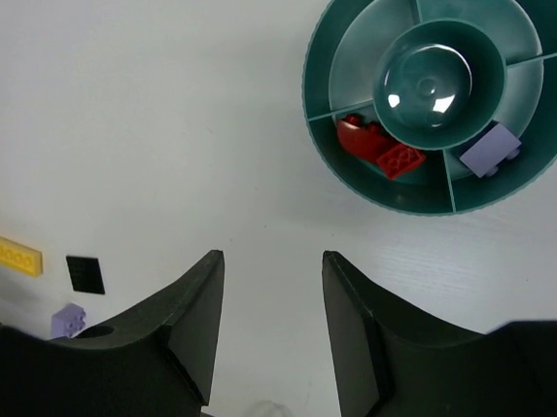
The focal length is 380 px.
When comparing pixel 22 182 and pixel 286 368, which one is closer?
pixel 286 368

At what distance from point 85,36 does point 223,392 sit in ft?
1.36

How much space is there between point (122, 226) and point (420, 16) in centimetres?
35.5

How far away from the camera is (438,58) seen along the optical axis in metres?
0.26

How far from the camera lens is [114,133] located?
1.298 ft

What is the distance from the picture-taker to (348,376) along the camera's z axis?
0.10m

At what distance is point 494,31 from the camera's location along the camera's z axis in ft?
0.81

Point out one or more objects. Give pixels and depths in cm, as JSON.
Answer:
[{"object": "teal bowl", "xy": [544, 25], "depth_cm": 22.2}]

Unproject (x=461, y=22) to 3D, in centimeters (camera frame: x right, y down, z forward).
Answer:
(8.4, -8.5, 17.3)

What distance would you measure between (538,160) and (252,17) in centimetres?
24.0

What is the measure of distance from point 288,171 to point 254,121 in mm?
55

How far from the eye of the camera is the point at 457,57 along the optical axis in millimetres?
254

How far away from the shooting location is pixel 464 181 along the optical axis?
0.839 feet

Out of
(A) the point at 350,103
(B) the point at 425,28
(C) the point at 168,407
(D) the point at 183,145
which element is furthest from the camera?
(D) the point at 183,145

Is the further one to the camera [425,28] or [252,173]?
[252,173]

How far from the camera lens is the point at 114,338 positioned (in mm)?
67

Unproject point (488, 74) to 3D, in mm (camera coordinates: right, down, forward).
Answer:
(115, -74, 207)

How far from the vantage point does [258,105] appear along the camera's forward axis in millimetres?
339
